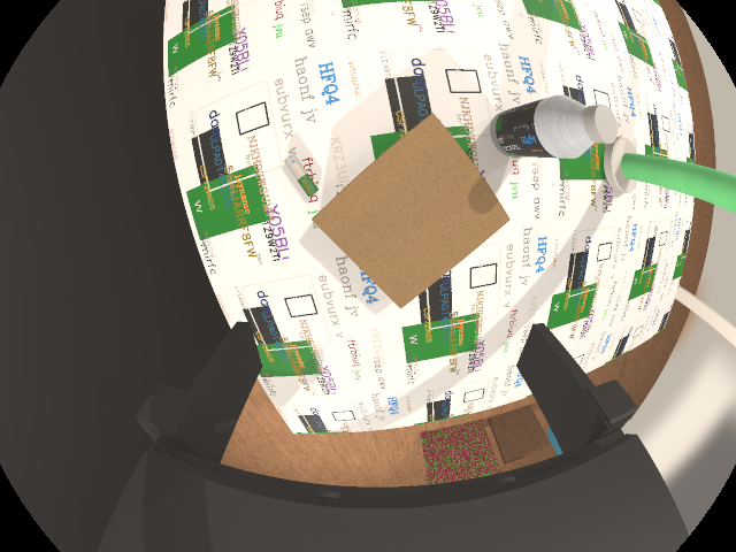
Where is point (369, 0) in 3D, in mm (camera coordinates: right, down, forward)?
(2, -324, 177)

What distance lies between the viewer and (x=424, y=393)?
40.9 cm

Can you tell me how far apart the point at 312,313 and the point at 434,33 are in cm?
39.1

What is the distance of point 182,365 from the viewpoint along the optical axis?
1.457 feet

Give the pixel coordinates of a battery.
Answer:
[300, 175]

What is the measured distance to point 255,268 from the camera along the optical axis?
0.315m

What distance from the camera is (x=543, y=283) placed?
1.064 feet

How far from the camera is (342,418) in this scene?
0.438 meters

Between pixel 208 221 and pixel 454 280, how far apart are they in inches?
13.08

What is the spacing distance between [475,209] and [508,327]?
0.712 feet

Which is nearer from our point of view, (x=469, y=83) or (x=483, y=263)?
(x=469, y=83)

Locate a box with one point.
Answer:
[413, 213]

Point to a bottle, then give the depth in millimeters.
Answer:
(552, 128), 144 millimeters

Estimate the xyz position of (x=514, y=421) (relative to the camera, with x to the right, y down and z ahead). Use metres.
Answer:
(1.288, 1.278, 1.753)

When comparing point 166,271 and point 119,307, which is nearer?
point 119,307

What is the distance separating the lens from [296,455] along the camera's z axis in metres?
2.145

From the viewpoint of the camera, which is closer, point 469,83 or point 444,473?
point 469,83

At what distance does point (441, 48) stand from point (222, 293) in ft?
1.405

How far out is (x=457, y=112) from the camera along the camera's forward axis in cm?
23.8

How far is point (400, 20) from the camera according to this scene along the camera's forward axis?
0.190m
